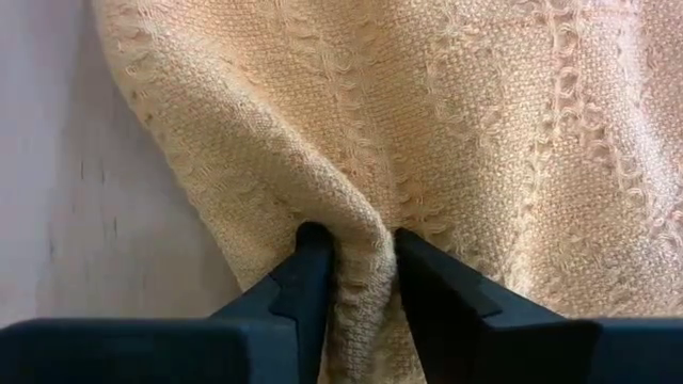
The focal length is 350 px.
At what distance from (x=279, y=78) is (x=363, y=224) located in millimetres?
50

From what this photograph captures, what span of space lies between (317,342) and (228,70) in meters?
0.076

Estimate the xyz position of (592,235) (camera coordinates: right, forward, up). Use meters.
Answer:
(0.082, 0.112, -0.014)

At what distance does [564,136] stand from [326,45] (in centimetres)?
8.3

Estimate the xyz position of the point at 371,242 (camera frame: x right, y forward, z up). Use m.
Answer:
(0.008, 0.094, -0.013)

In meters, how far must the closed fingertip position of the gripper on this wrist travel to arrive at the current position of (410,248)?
0.019

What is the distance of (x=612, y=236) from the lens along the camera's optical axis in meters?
0.112

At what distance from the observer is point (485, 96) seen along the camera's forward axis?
104mm

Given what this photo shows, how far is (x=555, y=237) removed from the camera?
11.2 centimetres

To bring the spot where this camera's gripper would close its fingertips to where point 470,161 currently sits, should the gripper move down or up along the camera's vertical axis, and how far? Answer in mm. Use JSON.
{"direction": "up", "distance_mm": 28}

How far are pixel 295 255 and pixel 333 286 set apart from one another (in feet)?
0.053

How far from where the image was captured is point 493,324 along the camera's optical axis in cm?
5.6

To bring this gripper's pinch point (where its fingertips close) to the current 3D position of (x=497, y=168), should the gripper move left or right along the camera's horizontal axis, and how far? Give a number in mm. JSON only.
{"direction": "right", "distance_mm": 36}

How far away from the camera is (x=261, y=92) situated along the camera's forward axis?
101mm

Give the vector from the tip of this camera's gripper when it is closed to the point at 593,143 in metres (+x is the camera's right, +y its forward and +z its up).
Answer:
(0.073, 0.005, 0.035)

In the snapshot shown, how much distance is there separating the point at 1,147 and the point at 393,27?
0.115 m

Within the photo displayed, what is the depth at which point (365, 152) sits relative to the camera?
104 millimetres

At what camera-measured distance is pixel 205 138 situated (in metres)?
0.094

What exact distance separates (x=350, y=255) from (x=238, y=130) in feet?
0.149

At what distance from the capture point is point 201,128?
0.093 meters

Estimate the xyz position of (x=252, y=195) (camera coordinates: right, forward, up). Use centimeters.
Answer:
(-2.5, 9.7, -0.1)

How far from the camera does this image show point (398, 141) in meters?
0.104
